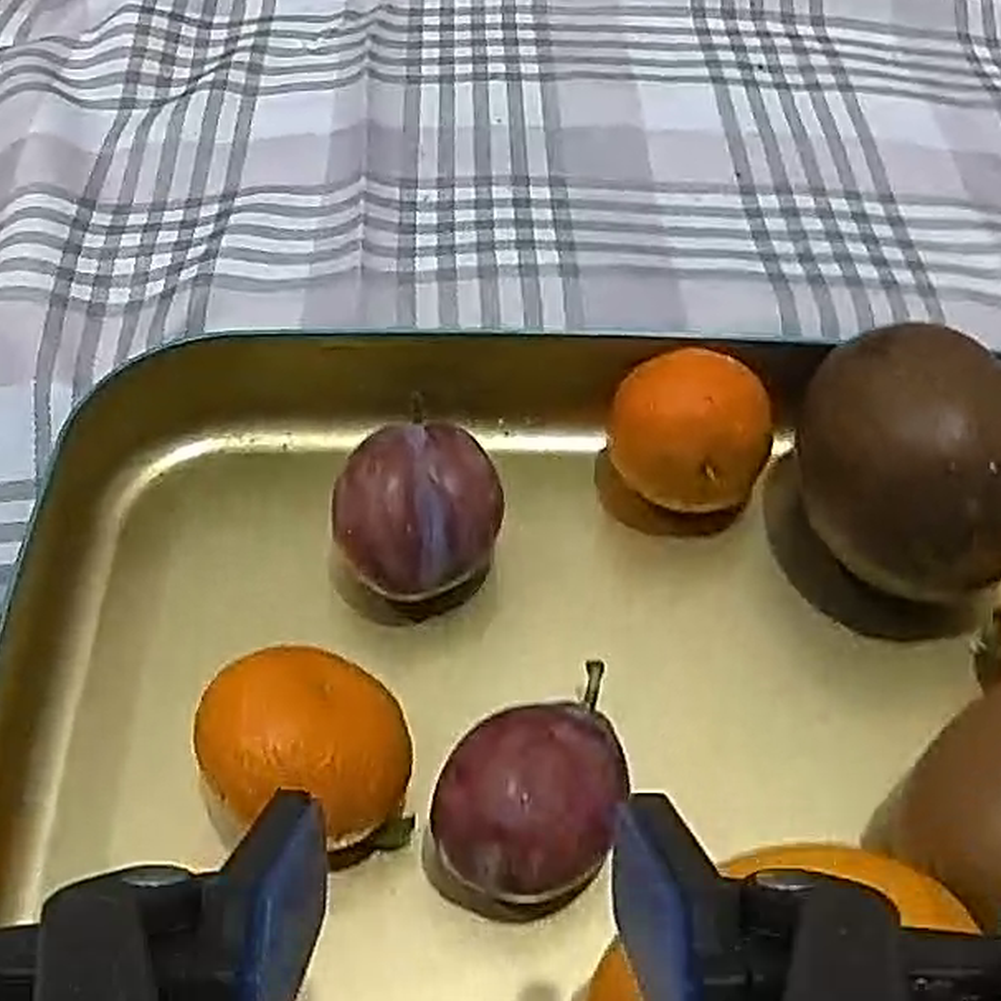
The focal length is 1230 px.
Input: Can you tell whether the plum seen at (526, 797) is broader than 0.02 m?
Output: Yes
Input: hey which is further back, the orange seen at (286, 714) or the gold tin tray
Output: The gold tin tray
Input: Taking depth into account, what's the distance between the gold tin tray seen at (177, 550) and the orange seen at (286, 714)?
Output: 0.083 m
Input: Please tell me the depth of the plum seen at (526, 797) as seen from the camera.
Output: 0.227 m
